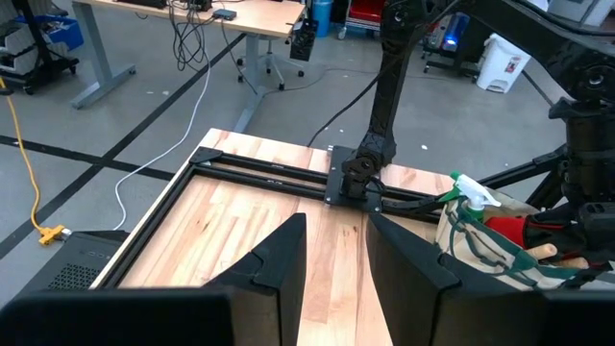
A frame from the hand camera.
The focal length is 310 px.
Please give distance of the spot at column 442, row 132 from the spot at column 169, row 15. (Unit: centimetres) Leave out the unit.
221.8

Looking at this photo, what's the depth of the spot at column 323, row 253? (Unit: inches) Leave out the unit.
23.3

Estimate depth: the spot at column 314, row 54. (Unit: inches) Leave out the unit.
142.9

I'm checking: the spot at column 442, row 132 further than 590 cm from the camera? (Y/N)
N

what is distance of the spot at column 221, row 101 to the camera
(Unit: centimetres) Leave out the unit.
257.7

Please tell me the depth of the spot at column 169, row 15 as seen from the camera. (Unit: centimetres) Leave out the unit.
173.5

